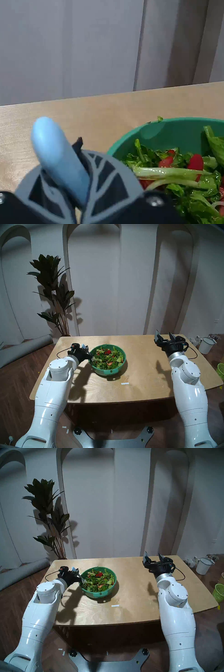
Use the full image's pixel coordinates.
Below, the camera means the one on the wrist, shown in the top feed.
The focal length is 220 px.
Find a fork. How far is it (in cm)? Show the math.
Pixel: (63, 164)
Endpoints: (45, 171), (76, 152)
Size in the image = √((76 − 45)² + (171 − 152)²) = 36 px
Real size ≈ 1.6 cm
Distance from the camera = focal length × real size / size in the image = 220 × 1.6 / 36 = 9.8 cm
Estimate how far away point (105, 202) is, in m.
0.084
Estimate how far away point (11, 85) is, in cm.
155.5
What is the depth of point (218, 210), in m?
0.188
